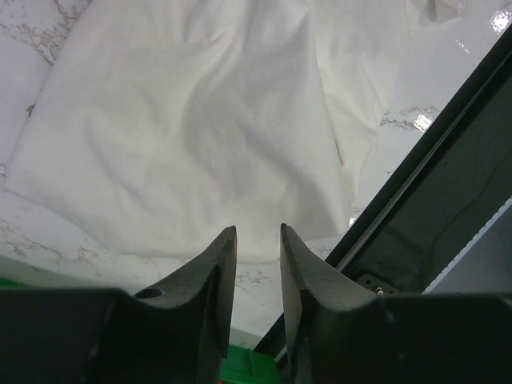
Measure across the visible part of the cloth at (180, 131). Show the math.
Real size ≈ 30.4 cm
Endpoints: (23, 131), (376, 131)
Size in the image = 376 - 23 = 353 px
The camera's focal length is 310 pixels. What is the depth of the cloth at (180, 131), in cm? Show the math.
Depth = focal length * real size / size in the image = 310 * 30.4 / 353 = 26.7 cm
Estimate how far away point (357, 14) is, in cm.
25.7
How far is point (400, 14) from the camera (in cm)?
26.3
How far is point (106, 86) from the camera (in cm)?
24.4
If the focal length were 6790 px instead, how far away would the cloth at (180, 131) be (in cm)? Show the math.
Depth = focal length * real size / size in the image = 6790 * 30.4 / 353 = 584.7 cm
